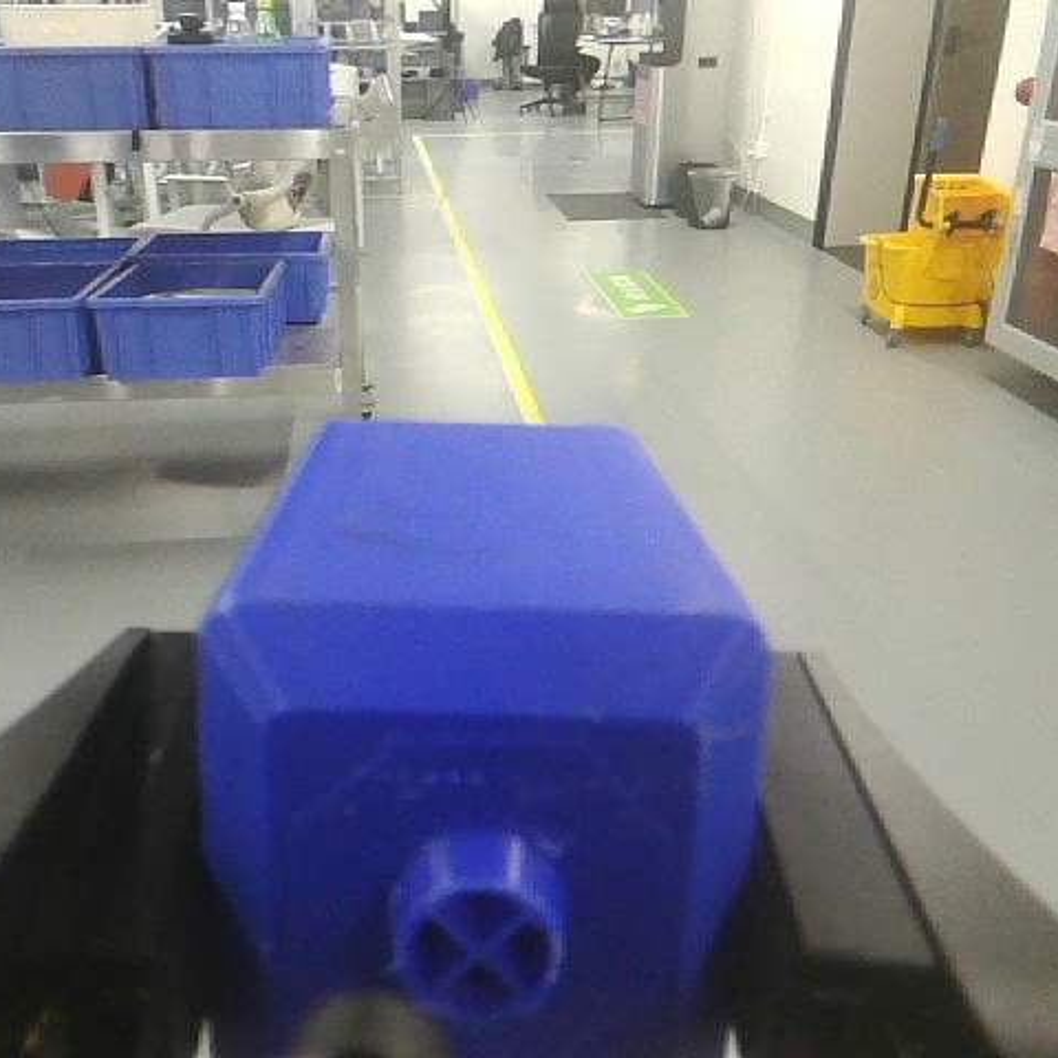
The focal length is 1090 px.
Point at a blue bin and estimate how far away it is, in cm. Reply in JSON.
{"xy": [155, 336], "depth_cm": 203.7}
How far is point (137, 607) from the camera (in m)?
2.135
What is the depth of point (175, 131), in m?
1.974
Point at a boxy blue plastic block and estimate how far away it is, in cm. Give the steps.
Pixel: (483, 666)
Edges: (201, 734), (761, 747)
Size in pixels = √((761 - 201)² + (747 - 734)²) = 560 px
Physical size ≈ 4.2 cm
Depth = focal length × physical size / size in pixels = 1090 × 4.2 / 560 = 8.2 cm
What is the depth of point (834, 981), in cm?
6.8
